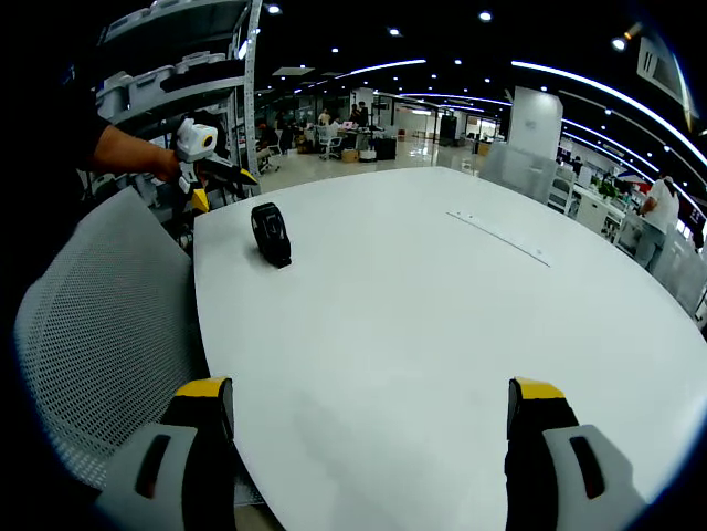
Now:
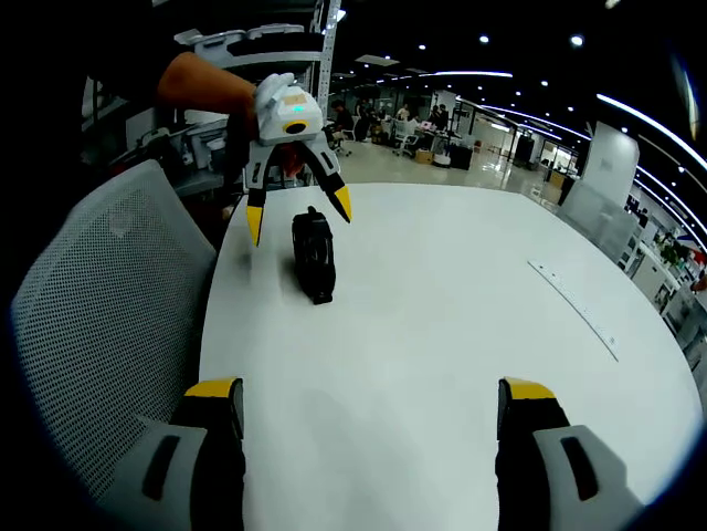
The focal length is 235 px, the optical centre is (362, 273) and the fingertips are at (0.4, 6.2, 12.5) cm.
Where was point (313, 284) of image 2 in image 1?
[275, 255]
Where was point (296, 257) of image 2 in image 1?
[258, 241]
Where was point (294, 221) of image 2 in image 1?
[252, 213]
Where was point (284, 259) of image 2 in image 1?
[249, 247]
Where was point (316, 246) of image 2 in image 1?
[273, 222]
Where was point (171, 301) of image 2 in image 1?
[163, 306]
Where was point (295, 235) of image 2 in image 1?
[255, 221]
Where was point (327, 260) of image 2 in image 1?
[282, 233]
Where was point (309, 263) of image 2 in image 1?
[270, 237]
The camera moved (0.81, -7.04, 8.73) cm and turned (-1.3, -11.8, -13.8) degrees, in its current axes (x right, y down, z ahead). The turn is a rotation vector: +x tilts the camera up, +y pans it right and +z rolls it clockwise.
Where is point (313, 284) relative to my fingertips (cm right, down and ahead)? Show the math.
In image 1: (275, 255)
Lens distortion: small
Without the rotation = (275, 255) rotated by (1.3, 11.8, 13.8) degrees = (333, 237)
Shift in y = 237 - 284 = -47 px
Pixels from centre = 237 - 273 = -36 px
Depth = (focal length * move down - pixels from centre * move ahead) / shift = (235 * (-7.04) - (-36) * 8.73) / (-47) = (-1654.4 - (-314.28)) / (-47) = -1340.12 / (-47) = 28.5 cm
Right of the camera = (x - centre x) * depth / focal length = (313 - 362) * 28.5 / 235 = -5.9 cm
Down from the camera = (y - centre y) * depth / focal length = (284 - 273) * 28.5 / 235 = 1.3 cm
Offset = (right, down, depth) - fingertips = (-5.9, 1.3, 28.5) - (0.4, 6.2, 12.5) = (-6.3, -4.9, 16.0) cm
Between the fingers? no
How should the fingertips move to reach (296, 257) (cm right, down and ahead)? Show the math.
In image 1: (258, 241)
Lens distortion: too large to triangulate
Depth ≈ 30.4 cm
Right of the camera ≈ -8.7 cm
Down from the camera ≈ -2.1 cm
Offset = (right, down, depth) - fingertips = (-8.7, -2.1, 30.4) - (0.4, 6.2, 12.5) = (-9.1, -8.3, 17.9) cm
Between the fingers? no
